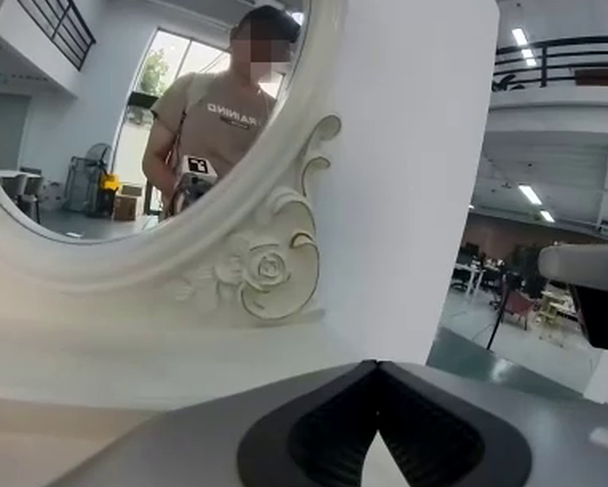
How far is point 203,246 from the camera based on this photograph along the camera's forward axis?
285mm

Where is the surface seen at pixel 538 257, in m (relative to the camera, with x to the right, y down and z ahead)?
(0.157, 0.009, 0.114)

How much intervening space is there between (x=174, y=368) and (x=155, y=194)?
0.625 ft

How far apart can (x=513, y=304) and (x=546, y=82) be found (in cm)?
403.3

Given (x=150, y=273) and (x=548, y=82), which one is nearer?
(x=150, y=273)

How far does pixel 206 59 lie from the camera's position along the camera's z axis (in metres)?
0.269

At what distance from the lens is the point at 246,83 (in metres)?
0.284

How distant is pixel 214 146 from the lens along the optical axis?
284 millimetres

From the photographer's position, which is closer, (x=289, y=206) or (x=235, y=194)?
(x=235, y=194)

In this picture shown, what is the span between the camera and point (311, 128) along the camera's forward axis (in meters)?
0.302

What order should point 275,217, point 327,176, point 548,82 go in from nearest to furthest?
point 275,217, point 327,176, point 548,82

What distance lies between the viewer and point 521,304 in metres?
3.427

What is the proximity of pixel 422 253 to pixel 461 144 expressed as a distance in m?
0.346

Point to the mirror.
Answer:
(131, 69)

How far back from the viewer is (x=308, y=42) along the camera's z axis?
272mm

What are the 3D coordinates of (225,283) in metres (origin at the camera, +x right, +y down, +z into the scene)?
(-0.100, 0.050, 0.312)

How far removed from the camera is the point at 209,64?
27.1 centimetres

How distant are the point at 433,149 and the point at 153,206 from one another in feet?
1.842
